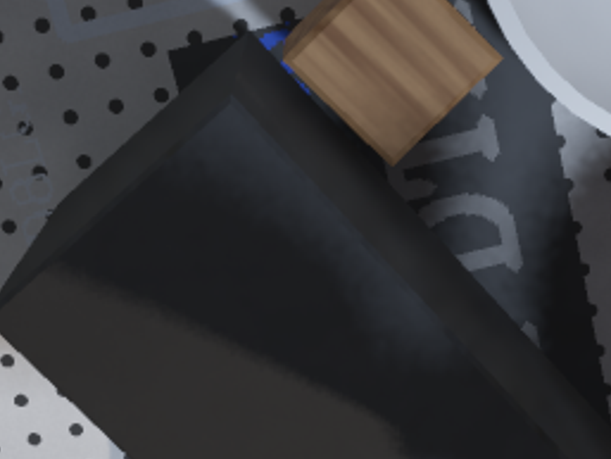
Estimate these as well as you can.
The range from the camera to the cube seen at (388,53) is 19.5 cm.
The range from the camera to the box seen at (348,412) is 17.4 cm.
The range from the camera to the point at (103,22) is 21.7 cm.
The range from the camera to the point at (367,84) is 19.6 cm.
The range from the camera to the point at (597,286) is 23.1 cm.
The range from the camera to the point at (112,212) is 16.6 cm.
